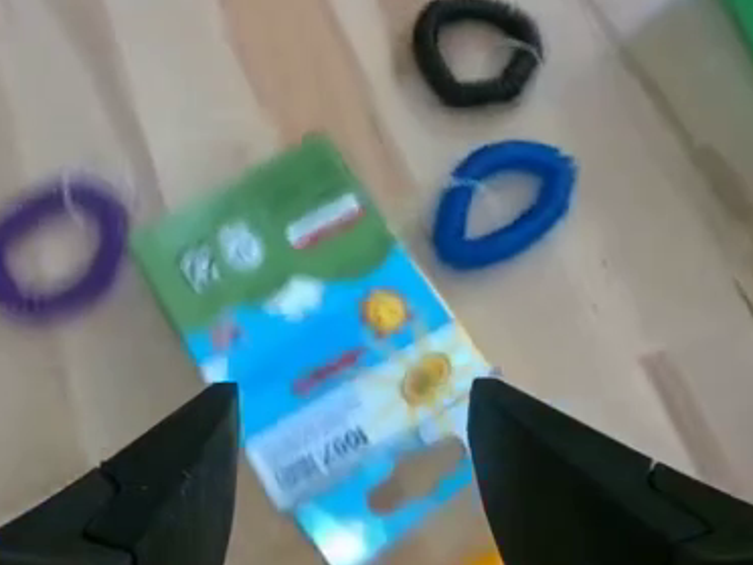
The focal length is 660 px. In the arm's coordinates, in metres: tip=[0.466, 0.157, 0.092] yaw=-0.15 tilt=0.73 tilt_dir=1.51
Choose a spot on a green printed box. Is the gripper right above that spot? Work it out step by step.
Green printed box: at (314, 373)
Going straight down, the gripper lands at: (366, 473)
Error right in the image ≈ -0.013 m
Error up in the image ≈ 0.027 m
Image right, in the arm's axes = (cos(yaw), sin(yaw)) = (cos(-0.15), sin(-0.15)) = (0.989, -0.149)
Image up, in the arm's axes = (-sin(yaw), cos(yaw)) = (0.149, 0.989)
Move = error right * image right + error up * image up = -0.013 * (0.989, -0.149) + 0.027 * (0.149, 0.989) = (-0.009, 0.029) m
Goal = tip + move = (0.466, 0.157) + (-0.009, 0.029) = (0.457, 0.186) m
Distance to move = sqrt((-0.009)^2 + 0.029^2) = 0.030 m
Lined up (within 0.02 m)? 0.030 >= 0.02, so no
